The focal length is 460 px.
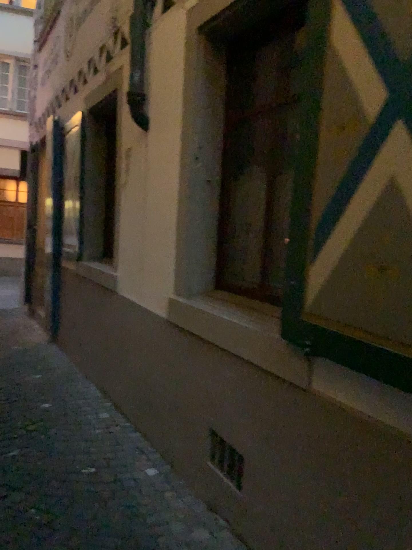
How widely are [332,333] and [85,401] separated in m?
2.65

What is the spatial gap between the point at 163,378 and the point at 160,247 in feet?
2.76

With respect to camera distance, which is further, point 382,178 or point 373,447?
point 373,447

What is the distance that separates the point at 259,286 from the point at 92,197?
2736 mm

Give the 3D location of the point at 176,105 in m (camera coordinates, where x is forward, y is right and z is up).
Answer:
(2.80, -0.18, 1.00)

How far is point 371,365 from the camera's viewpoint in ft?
4.44

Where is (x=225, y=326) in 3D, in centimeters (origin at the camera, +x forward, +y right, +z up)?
(222, 10, -28)

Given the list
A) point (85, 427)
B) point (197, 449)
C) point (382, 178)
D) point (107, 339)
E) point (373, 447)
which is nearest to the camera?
point (382, 178)

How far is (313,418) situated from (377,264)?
66 cm

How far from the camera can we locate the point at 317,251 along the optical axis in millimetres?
1607

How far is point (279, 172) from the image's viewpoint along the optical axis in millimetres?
2461

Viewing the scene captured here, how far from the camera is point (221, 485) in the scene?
223 centimetres

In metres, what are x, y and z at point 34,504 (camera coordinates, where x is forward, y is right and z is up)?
(2.28, -0.85, -1.18)

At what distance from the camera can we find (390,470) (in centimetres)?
137

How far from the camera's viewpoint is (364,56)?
1.42m

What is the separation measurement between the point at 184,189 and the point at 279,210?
60 cm

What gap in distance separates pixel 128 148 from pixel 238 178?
1336 millimetres

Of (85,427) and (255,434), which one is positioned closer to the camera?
(255,434)

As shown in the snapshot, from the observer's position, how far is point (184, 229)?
8.66 feet

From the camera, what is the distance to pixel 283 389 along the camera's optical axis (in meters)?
1.83

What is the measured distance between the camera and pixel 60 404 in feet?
11.8

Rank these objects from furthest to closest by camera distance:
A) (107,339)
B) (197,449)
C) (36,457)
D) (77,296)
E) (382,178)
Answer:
(77,296) → (107,339) → (36,457) → (197,449) → (382,178)
